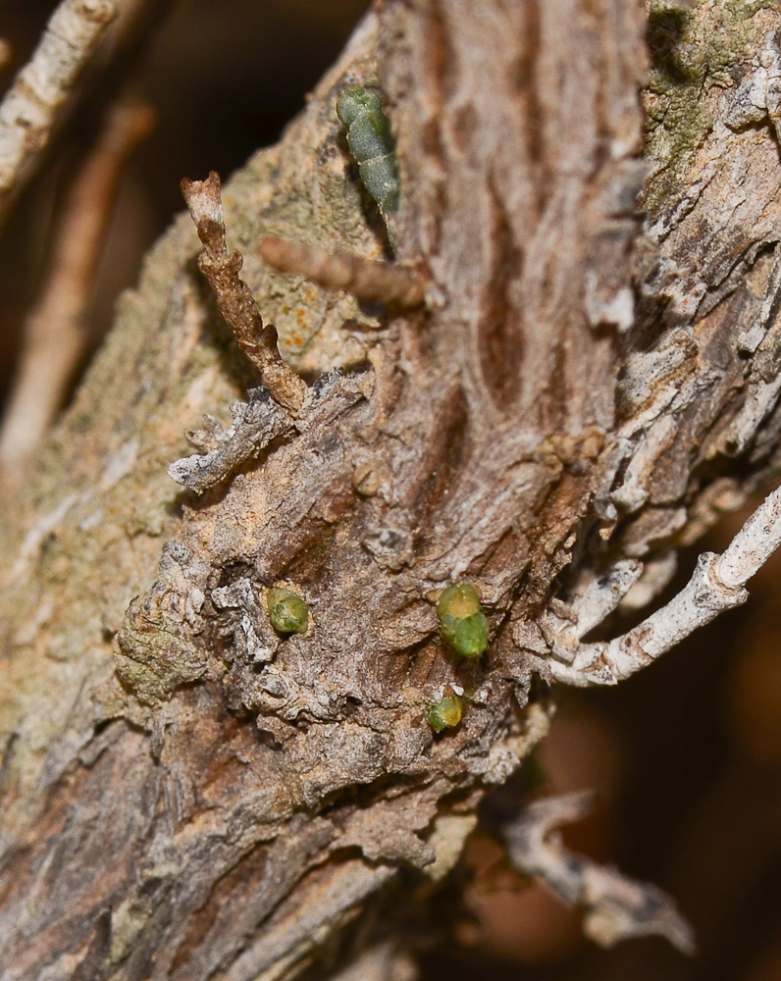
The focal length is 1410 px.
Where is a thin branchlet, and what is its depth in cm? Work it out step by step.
Pixel: (238, 296)
Edge pixels: (185, 179), (293, 414)
Size in the image = √((293 − 185)² + (414 − 179)²) = 259 px
Real size ≈ 1.5 cm
Distance = focal length × real size / size in the image = 1410 × 1.5 / 259 = 8.2 cm
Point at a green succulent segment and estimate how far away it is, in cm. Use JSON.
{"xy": [371, 144], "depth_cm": 8.3}
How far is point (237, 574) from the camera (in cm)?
8.6
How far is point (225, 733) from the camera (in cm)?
9.0
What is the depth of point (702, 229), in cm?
8.8
